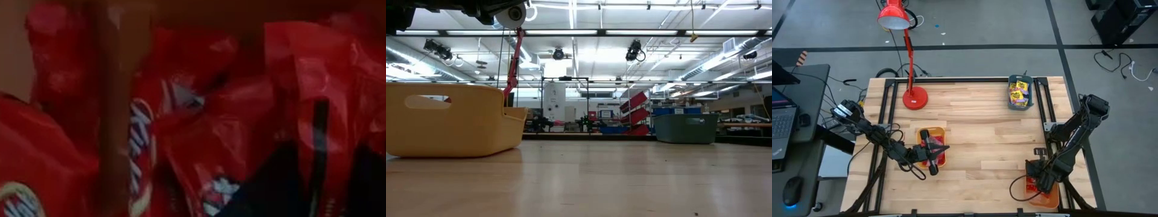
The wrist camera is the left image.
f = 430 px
<question>I need to know which is nearer the camera, the spot at column 198, row 97 or the spot at column 337, row 38.</question>
<answer>the spot at column 337, row 38</answer>
<question>I need to know which is nearer the camera, the red candy located at column 313, row 87 or the spot at column 182, row 116.</question>
<answer>the red candy located at column 313, row 87</answer>
<question>I need to know which is nearer the camera, the spot at column 304, row 175 or the spot at column 41, row 200.</question>
<answer>the spot at column 304, row 175</answer>
